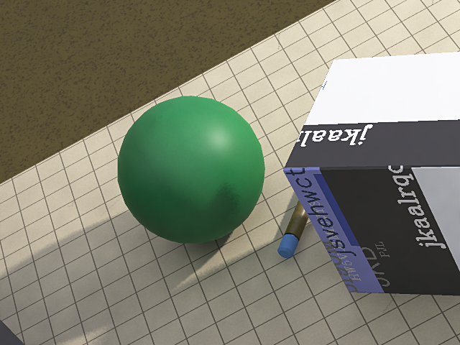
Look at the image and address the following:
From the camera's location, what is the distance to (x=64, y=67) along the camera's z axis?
236.7 cm

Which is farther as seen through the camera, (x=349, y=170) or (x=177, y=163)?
(x=177, y=163)

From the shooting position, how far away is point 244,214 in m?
0.652

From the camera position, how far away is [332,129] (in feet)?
1.879

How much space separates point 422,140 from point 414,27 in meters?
0.191

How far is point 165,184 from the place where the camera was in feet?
2.072

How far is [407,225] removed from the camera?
0.566 meters

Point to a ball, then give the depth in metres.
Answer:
[190, 169], 0.629 metres

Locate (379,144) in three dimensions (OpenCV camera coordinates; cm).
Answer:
(5.7, -1.1, 55.5)

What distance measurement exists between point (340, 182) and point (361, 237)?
0.032m

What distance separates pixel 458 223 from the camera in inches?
21.80

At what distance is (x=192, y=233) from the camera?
0.646m

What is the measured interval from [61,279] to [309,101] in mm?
150

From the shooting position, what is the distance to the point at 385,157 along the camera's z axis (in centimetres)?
54.8

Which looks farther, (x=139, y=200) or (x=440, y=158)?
(x=139, y=200)

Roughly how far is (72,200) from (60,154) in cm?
4.2

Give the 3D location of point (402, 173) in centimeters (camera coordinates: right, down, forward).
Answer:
(6.5, 0.0, 54.3)
